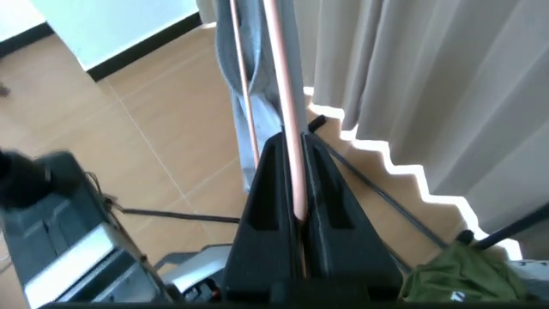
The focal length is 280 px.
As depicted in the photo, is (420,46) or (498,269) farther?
(420,46)

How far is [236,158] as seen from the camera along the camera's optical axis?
50.69 inches

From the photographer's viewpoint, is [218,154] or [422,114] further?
[218,154]

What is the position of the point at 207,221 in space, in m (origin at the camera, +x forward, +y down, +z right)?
(1.150, 0.267, -0.271)

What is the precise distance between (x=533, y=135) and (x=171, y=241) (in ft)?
3.990

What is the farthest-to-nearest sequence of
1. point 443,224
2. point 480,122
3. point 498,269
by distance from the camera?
point 443,224 > point 480,122 > point 498,269

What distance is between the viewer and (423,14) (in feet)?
2.351

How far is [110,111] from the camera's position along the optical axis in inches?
61.34

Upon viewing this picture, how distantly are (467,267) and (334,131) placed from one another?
2.895 feet

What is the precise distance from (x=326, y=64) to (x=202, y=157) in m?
0.685

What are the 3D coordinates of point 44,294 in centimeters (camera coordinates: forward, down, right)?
(36.9, 18.5, -30.6)

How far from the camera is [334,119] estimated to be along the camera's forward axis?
4.520 ft

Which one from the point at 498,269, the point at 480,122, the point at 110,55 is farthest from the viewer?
the point at 110,55

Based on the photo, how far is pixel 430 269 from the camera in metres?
0.579

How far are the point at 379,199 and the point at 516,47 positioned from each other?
69.7cm

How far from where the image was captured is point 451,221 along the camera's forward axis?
1.053 metres

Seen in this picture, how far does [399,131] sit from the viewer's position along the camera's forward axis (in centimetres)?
107.3

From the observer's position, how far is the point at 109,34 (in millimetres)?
1620

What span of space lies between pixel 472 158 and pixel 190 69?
1.463 m

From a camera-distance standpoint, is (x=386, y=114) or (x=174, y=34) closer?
(x=386, y=114)

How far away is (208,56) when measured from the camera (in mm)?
1703

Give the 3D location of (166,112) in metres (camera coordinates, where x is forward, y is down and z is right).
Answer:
(1.488, -0.231, -0.567)

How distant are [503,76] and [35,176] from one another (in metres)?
0.952
